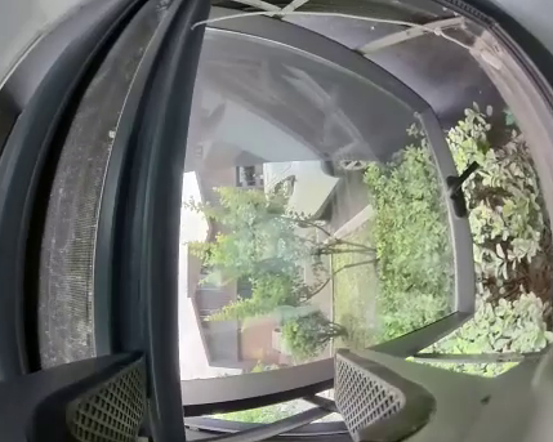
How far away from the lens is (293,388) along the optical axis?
0.163 m

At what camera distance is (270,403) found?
14.7 centimetres

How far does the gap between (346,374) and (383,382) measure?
0.026 metres

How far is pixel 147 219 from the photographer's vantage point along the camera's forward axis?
7.1 cm

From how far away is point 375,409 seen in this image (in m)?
0.039

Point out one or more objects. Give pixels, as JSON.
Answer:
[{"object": "bar", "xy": [166, 253]}]

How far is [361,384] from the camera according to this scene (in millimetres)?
49

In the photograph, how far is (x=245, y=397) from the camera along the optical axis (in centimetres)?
14.3

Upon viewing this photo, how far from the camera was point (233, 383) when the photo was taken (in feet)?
0.530

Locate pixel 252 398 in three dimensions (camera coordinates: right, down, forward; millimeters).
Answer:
(-18, 175, 144)

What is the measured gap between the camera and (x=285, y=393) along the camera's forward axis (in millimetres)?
158

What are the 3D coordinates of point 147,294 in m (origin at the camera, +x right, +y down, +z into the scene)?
(-0.050, 0.028, 0.062)
